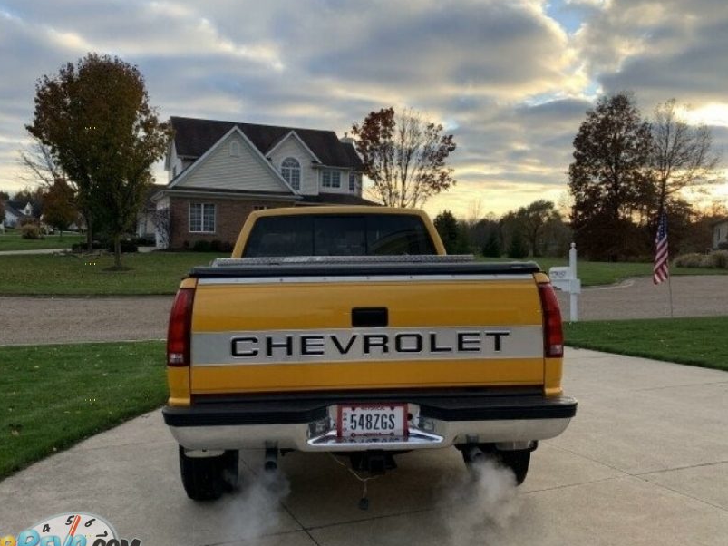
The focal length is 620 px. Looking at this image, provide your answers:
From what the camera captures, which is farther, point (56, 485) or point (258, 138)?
point (258, 138)

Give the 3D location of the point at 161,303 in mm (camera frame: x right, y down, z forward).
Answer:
(-5312, 798, 16064)

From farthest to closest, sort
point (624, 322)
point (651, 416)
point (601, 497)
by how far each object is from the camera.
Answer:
point (624, 322)
point (651, 416)
point (601, 497)

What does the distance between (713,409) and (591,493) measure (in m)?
2.78

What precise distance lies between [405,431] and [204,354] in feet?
3.60

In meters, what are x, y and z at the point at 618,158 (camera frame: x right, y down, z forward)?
(20.57, -9.28, 50.99)

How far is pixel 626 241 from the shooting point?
4982 centimetres

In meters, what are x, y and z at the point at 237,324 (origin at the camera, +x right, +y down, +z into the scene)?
(-0.63, 0.26, 3.09)

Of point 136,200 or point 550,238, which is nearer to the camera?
point 136,200

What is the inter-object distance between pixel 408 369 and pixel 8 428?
12.8ft

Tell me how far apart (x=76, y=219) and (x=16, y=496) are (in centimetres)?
6152

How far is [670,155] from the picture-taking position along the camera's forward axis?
1985 inches

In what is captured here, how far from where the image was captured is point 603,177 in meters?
51.7

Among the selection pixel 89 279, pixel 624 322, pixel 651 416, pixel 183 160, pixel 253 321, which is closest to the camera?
pixel 253 321

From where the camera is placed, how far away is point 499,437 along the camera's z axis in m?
3.23

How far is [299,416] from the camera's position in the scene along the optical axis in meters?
3.07

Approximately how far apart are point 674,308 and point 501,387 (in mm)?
14786

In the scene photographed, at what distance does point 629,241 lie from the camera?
49.8m

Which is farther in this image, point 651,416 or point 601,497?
point 651,416

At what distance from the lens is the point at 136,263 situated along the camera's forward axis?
28.2 meters

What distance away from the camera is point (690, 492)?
4037mm

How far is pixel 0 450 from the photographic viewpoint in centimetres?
463

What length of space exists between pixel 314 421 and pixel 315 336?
0.43m
